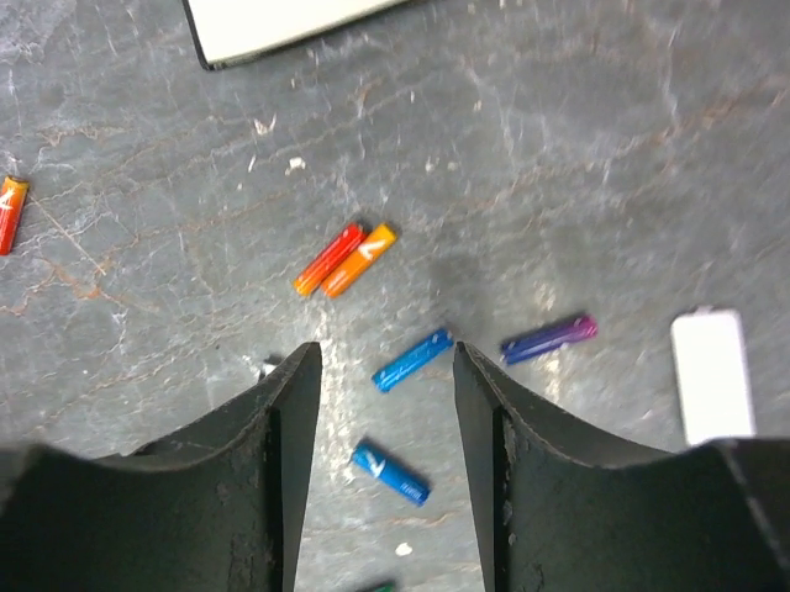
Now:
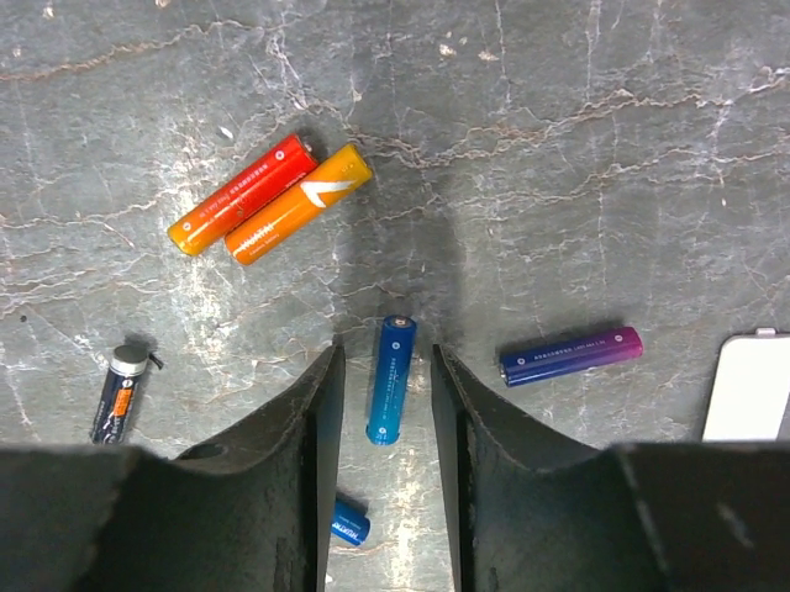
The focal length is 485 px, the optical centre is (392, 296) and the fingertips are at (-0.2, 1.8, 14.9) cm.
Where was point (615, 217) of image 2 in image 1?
[555, 243]
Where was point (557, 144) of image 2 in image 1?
[504, 205]
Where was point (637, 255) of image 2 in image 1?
[580, 266]
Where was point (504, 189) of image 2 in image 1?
[477, 236]
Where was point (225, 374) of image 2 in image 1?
[325, 376]
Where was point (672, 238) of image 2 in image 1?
[601, 251]
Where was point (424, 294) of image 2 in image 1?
[441, 308]
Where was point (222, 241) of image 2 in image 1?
[320, 287]
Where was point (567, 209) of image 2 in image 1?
[521, 242]
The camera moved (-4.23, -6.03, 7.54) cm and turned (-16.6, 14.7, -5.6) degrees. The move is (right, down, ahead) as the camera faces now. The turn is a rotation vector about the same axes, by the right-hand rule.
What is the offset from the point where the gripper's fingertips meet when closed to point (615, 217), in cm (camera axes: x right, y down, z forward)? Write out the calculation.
In image 1: (555, 243)
Lens distortion: small
With the camera's turn undone = (555, 243) rotated by (16.6, -14.7, 5.6) degrees = (442, 109)
Disparity in x = 442 - 615 = -173 px
Pixels from centre = 442 - 392 = 50 px
Depth = (focal length * move right - pixels from centre * move ahead) / disparity = (485 * (-4.23) - 50 * 7.54) / (-173) = (-2051.55 - 377) / (-173) = -2428.55 / (-173) = 14.0 cm
Right of the camera = (x - centre x) * depth / focal length = (615 - 392) * 14.0 / 485 = 6.4 cm
Down from the camera = (y - centre y) * depth / focal length = (217 - 296) * 14.0 / 485 = -2.3 cm
Offset = (right, down, depth) - fingertips = (6.4, -2.3, 14.0) - (-0.2, 1.8, 14.9) = (6.6, -4.1, -0.9) cm
If I closed now, would that point be between the fingertips? no
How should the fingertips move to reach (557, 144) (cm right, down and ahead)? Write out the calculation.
In image 1: (504, 205)
Lens distortion: small
With the camera's turn undone = (504, 205) rotated by (16.6, -14.7, 5.6) degrees = (398, 58)
Disparity in x = 398 - 557 = -159 px
Pixels from centre = 398 - 392 = 6 px
Depth = (focal length * move right - pixels from centre * move ahead) / disparity = (485 * (-4.23) - 6 * 7.54) / (-159) = (-2051.55 - 45.24) / (-159) = -2096.79 / (-159) = 13.2 cm
Right of the camera = (x - centre x) * depth / focal length = (557 - 392) * 13.2 / 485 = 4.5 cm
Down from the camera = (y - centre y) * depth / focal length = (144 - 296) * 13.2 / 485 = -4.1 cm
Offset = (right, down, depth) - fingertips = (4.5, -4.1, 13.2) - (-0.2, 1.8, 14.9) = (4.7, -5.9, -1.7) cm
If I closed now, would that point be between the fingertips? no
